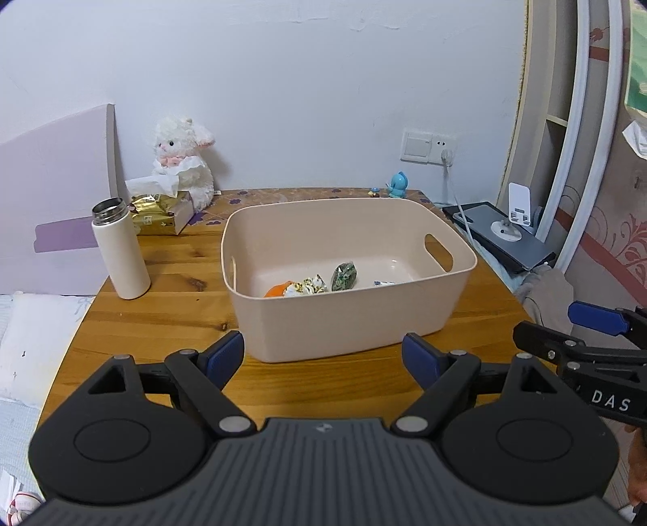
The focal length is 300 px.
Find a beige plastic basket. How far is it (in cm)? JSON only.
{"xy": [356, 323], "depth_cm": 31.0}
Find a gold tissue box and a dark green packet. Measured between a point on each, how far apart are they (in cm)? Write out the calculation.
Gold tissue box: pixel (161, 213), depth ≈ 55.4 cm
Dark green packet: pixel (344, 276), depth ≈ 43.2 cm
Difference in the image plane ≈ 38.6 cm
Depth difference = 55.4 − 43.2 = 12.2 cm
Total distance = √(difference in the image plane² + depth difference²) = √(38.6² + 12.2²) = 40.5 cm
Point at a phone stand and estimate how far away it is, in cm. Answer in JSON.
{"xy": [517, 211], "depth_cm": 66.1}
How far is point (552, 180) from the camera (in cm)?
81.3
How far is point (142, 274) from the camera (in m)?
0.415
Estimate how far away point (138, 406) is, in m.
0.058
